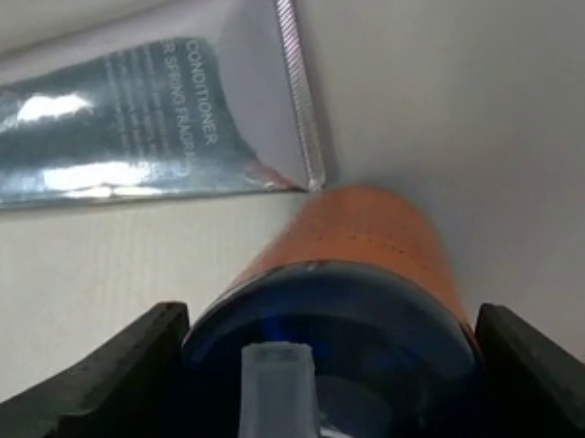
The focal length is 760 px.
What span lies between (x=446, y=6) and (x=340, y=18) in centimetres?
3.5

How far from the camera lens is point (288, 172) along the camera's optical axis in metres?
0.252

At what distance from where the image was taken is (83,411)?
94 millimetres

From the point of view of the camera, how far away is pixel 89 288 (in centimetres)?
27.7

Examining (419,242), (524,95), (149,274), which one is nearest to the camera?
(419,242)

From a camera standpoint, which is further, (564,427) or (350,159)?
(350,159)

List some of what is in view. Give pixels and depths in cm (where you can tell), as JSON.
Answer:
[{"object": "silver tube", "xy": [39, 130], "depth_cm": 24.8}, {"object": "orange bottle", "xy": [360, 246]}]

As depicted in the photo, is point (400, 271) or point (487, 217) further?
point (487, 217)

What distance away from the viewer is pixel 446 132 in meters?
0.245

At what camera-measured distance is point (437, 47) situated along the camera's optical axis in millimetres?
243

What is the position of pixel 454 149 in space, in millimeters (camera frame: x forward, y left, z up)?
(245, -53, 23)

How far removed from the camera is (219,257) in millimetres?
265

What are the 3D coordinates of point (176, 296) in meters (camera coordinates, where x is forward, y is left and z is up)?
(0.270, 0.041, -0.027)

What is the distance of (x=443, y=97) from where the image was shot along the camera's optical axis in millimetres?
244

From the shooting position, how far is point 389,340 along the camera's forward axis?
0.356ft

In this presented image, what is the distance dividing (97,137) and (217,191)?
4.2 cm
